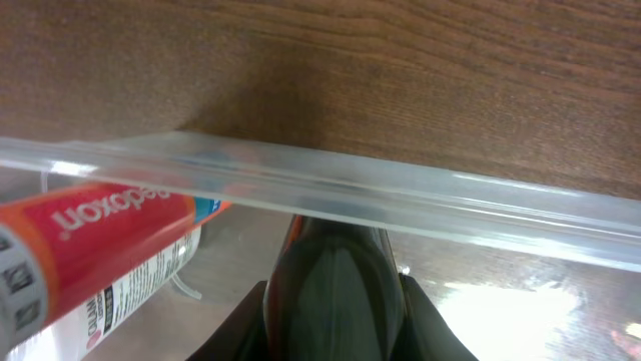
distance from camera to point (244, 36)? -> Approximately 166 millimeters.
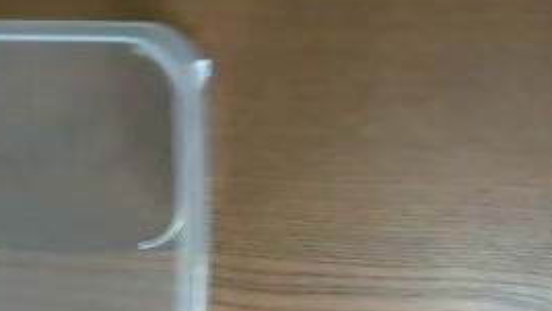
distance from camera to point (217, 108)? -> Approximately 319 millimeters.
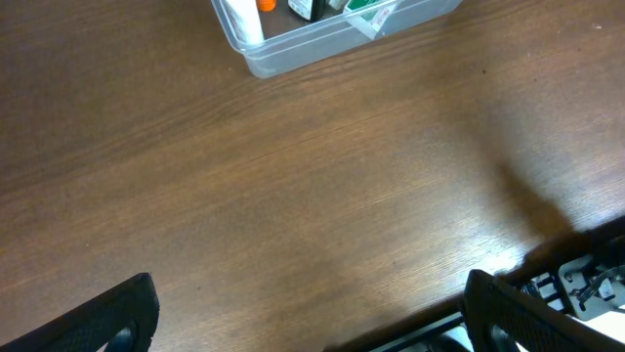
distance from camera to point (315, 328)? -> Approximately 380 millimeters.
